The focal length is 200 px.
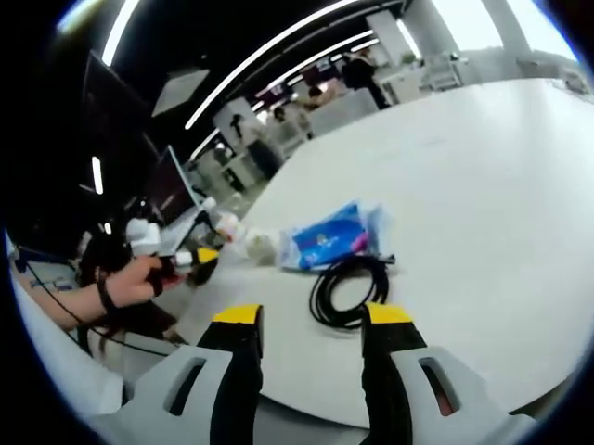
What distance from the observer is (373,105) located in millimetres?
979

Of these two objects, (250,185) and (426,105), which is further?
(250,185)

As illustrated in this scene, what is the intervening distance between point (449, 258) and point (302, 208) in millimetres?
389

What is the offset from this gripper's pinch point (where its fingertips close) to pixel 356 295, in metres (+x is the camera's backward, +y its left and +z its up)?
(-0.116, -0.054, -0.049)

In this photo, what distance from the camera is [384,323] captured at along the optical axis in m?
0.079

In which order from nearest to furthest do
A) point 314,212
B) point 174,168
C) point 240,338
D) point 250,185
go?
point 240,338 → point 314,212 → point 174,168 → point 250,185

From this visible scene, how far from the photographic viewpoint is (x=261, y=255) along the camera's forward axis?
0.401m

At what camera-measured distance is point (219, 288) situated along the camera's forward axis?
1.453 feet

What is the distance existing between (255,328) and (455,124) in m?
0.661

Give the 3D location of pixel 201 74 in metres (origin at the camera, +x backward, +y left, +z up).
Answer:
(-2.327, 1.797, 2.423)

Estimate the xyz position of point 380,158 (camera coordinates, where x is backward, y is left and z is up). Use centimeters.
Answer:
(-50.2, -20.2, 16.0)

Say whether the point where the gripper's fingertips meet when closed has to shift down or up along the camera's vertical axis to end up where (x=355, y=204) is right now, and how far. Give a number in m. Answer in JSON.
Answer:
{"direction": "up", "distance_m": 0.076}

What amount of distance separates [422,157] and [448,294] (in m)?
0.343

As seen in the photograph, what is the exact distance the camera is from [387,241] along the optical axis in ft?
0.949

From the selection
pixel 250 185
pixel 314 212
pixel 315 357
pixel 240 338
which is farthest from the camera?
pixel 250 185

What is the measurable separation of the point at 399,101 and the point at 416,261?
3.139m

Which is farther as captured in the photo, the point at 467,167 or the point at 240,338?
the point at 467,167

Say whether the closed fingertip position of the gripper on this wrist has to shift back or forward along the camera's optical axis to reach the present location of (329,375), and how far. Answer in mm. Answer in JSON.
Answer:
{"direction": "forward", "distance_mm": 45}

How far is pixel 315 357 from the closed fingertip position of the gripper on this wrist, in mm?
143

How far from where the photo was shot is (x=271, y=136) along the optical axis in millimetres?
2870

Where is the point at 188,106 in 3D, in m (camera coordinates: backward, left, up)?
(-3.315, 2.667, 2.494)

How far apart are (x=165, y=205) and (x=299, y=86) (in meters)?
3.421

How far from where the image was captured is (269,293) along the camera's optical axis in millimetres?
341

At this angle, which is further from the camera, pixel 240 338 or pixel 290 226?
pixel 290 226

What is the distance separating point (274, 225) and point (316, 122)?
883 millimetres

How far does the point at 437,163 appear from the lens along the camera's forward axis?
350mm

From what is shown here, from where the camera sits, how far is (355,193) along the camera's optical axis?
1.461 ft
